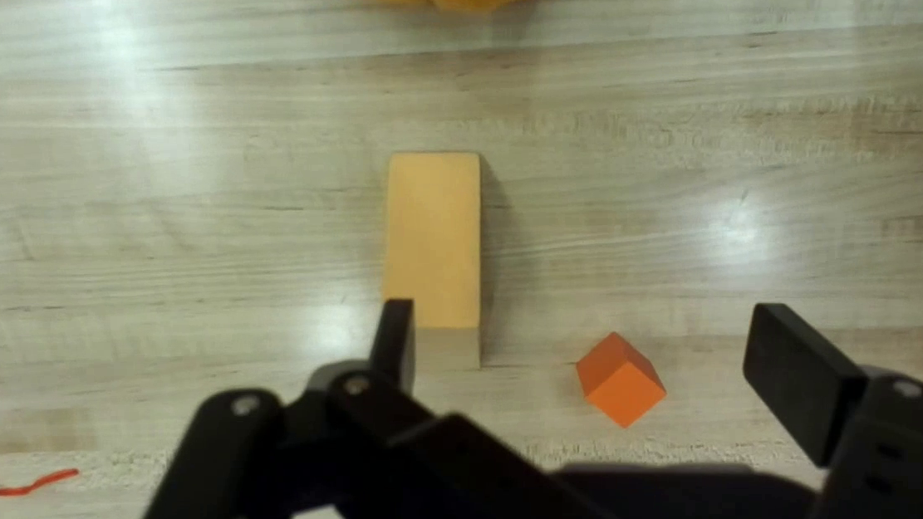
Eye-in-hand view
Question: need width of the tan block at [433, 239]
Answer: 39 mm.

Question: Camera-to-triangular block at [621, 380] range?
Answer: 269 mm.

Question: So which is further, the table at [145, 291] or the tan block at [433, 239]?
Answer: The table.

